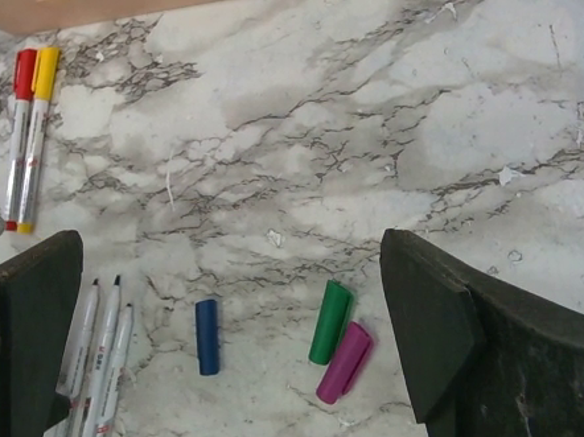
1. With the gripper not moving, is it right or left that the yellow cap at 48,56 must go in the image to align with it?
Right.
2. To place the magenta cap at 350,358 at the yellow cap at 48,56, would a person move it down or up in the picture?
Up.
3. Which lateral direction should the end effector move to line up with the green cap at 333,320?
Right.
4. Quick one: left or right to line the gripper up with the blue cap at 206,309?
Left.
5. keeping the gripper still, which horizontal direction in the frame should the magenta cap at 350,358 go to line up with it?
Left.
